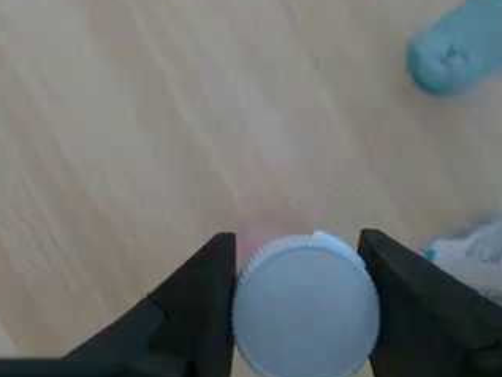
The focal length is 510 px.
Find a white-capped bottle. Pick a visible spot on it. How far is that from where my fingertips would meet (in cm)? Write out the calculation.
Where the fingertips would meet: pixel (293, 255), depth ≈ 10.9 cm
White-capped bottle: pixel (304, 319), depth ≈ 8.7 cm
Forward = object depth - fingertip depth = 8.7 - 10.9 = -2.2 cm
Right of the fingertips ≈ 0.0 cm
Down from the fingertips ≈ 0.7 cm
Straight-line distance = sqrt(forward^2 + right^2 + down^2) = sqrt((-2.2)^2 + 0.0^2 + 0.7^2) = 2.3 cm
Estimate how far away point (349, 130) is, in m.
0.161
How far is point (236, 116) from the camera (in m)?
0.157
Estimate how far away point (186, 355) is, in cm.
6.8
